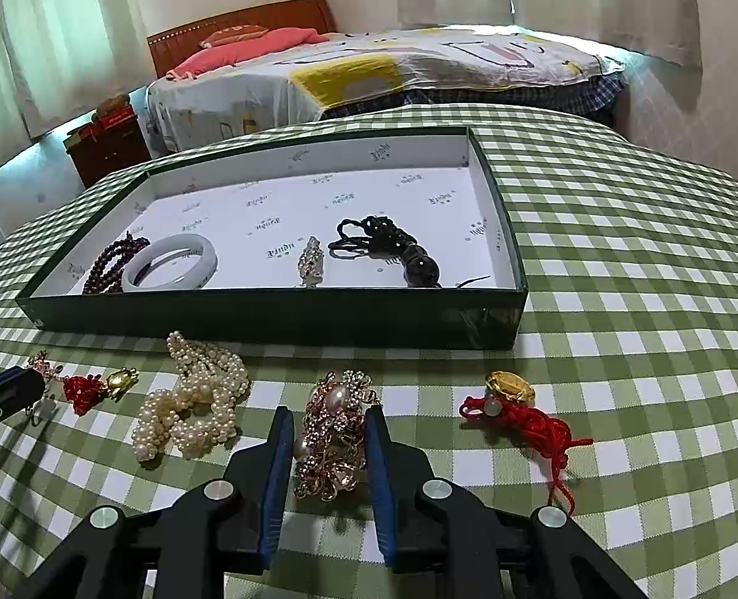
### Camera distance of the point at column 337, row 32 (cm)? Number only.
239

### Camera distance of the point at column 368, row 124 (cm)? Number only.
40

### Camera distance of the point at column 514, row 505 (cm)? Number only.
11

### Camera distance of the point at column 613, row 120 (cm)? Number only.
127

### Camera distance of the point at column 256, row 440 (cm)? Number only.
14

